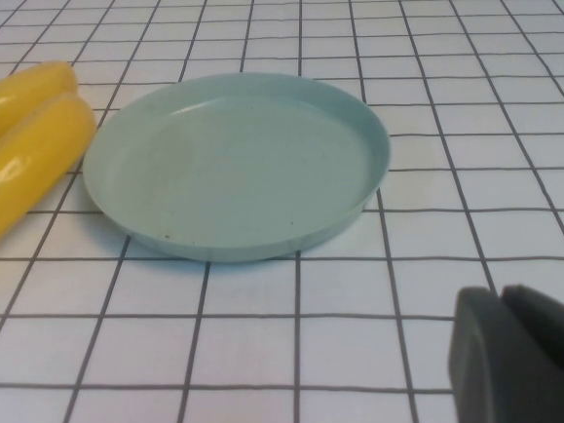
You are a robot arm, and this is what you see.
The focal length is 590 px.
### How much distance separates the camera from the spot at [115, 49]? In inches, please.
21.6 inches

### How far does the bananas at pixel [24, 162] lie from the point of view of this shot? In inches, please.
13.2 inches

### Tell me the distance from the camera to the blue-green plate at pixel [240, 162]. In inches, please.
15.6 inches

### distance from camera to the spot at [446, 159]? In inches, please.
15.7 inches

